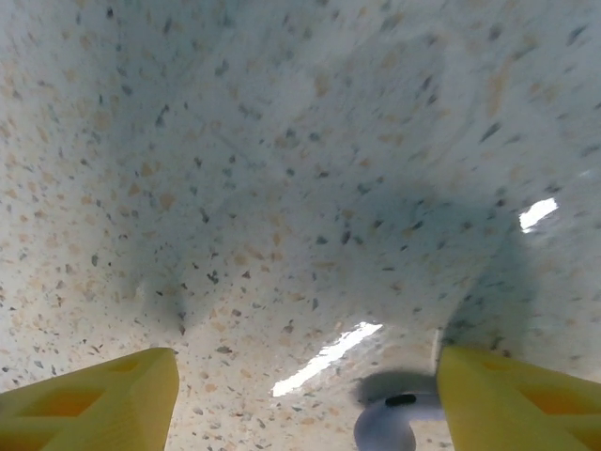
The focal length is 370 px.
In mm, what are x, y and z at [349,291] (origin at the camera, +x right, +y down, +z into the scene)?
(12, 15, 90)

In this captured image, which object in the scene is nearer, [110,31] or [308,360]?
[110,31]

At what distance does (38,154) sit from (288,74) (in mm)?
66

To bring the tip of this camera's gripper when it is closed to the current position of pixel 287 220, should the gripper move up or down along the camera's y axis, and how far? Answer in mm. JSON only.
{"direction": "up", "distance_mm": 37}

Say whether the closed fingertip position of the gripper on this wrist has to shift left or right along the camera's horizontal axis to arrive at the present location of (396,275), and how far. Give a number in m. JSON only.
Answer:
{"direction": "right", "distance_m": 0.021}

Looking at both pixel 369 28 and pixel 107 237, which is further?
pixel 107 237

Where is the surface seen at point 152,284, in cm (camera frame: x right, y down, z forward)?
(-4.0, 1.5, 9.9)

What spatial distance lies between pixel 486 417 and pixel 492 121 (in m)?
0.06

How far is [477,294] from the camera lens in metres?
0.09

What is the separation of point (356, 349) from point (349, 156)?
5.0 centimetres

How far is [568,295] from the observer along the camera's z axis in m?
0.08

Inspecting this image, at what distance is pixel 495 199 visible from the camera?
0.253 ft

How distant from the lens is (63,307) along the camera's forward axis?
4.22 inches

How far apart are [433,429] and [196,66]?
0.358ft

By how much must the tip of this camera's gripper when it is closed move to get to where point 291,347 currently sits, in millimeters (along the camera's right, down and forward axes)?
(-4, -3, 5)

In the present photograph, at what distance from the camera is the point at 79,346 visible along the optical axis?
0.11m

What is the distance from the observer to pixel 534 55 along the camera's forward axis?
67 millimetres

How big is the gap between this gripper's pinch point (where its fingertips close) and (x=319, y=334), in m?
0.008

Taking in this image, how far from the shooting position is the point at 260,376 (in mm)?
104

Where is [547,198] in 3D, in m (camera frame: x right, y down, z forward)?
(0.051, -0.006, 0.075)

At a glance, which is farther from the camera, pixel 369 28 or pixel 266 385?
pixel 266 385

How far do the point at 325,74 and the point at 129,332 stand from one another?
0.09 meters

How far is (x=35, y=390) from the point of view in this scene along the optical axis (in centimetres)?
6.9

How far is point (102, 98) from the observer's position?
0.08 m

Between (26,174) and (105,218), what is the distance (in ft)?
0.08
